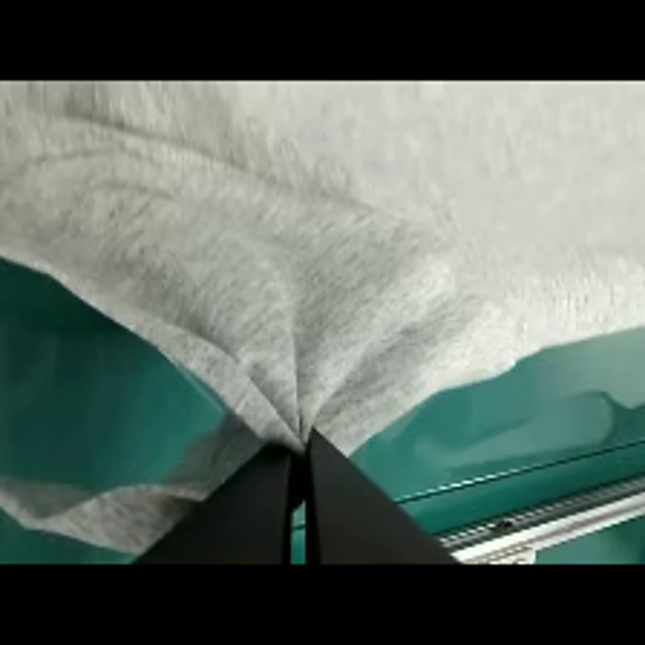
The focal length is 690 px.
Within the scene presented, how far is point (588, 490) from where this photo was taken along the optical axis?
47.7 cm

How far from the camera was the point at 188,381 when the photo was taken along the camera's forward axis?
29.3 cm

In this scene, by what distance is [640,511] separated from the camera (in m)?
0.496

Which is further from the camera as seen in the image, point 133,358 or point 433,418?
point 433,418

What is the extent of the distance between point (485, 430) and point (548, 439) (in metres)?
0.060

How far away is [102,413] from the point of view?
0.920 feet

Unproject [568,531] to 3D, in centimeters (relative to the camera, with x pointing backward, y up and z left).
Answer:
(-46.1, -13.2, -17.9)

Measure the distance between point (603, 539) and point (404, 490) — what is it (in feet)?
0.682

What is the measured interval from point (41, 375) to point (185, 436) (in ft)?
0.223

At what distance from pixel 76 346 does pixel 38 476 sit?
5.7 centimetres

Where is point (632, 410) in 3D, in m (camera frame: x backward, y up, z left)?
(-0.474, -0.053, -0.227)

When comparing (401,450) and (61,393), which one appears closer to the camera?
(61,393)

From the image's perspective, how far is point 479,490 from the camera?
42.2 cm

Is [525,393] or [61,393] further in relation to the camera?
[525,393]

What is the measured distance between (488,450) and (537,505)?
7.3cm

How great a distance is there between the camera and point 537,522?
44.7 centimetres

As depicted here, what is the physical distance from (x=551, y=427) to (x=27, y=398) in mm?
316

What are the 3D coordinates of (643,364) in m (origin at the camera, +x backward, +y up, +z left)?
(-0.456, -0.020, -0.226)

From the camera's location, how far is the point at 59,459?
27.8 cm

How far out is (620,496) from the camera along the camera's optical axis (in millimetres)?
484

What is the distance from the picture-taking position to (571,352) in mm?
420
